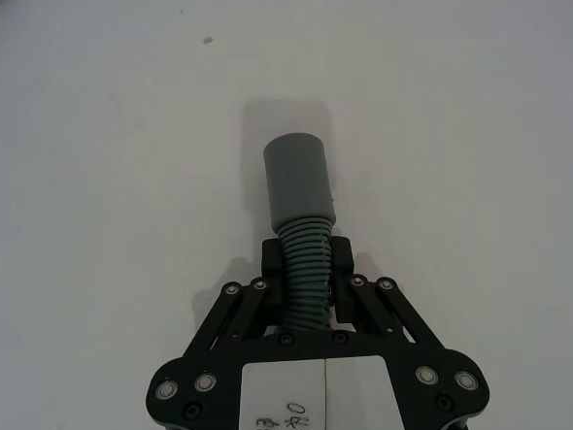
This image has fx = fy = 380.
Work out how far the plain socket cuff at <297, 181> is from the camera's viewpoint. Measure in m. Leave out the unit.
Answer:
0.175
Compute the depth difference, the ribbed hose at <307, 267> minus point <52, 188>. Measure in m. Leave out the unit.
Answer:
-0.048
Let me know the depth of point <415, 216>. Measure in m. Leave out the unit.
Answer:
0.190
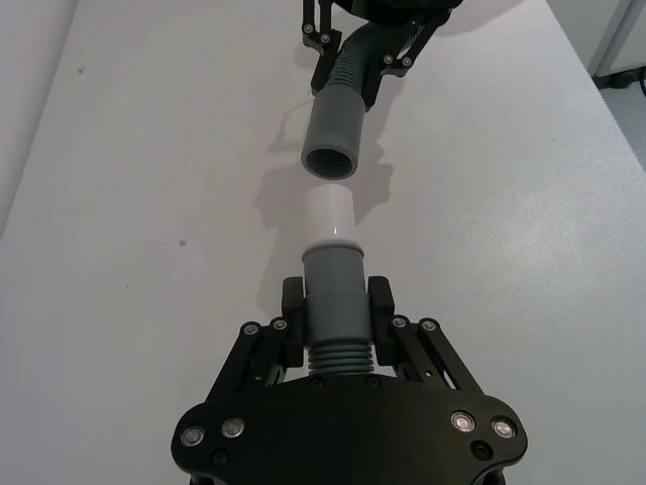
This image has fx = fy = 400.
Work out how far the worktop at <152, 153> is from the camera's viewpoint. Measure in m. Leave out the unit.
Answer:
0.390
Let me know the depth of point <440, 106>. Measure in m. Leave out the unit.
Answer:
0.320
